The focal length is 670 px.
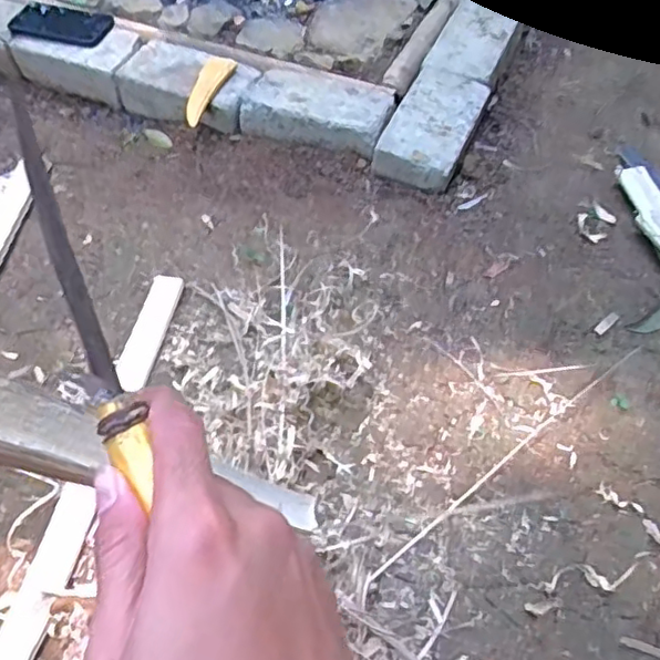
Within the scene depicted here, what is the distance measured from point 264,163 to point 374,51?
28.1cm

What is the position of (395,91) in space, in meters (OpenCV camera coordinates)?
(0.098, -0.356, 1.004)

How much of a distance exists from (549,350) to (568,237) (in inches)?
7.21

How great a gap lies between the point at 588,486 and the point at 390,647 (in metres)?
0.258

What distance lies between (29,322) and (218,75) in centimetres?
43.8

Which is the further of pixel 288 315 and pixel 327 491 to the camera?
pixel 288 315

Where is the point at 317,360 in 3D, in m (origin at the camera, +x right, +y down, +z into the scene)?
(-0.014, 0.033, 0.721)

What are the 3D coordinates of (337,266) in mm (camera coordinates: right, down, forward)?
(9, -79, 834)

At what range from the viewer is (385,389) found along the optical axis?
2.478 ft

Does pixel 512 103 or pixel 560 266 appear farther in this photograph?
pixel 512 103

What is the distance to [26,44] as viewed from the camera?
3.538ft

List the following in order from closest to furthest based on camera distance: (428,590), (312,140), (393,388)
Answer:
(428,590), (393,388), (312,140)

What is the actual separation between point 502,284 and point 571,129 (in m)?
0.351

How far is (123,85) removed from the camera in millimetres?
1035

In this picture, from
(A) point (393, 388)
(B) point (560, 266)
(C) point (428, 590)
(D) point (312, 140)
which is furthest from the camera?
(D) point (312, 140)

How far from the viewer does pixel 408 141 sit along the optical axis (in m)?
0.909

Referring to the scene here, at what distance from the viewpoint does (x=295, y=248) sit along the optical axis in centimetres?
88.1

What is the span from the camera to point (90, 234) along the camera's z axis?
94.5 centimetres

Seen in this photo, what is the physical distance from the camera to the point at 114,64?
1.038 meters

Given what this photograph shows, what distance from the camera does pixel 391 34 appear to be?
1.089m

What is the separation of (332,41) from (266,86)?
19.4cm

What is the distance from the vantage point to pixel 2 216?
0.952m

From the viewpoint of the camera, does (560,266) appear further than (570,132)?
No
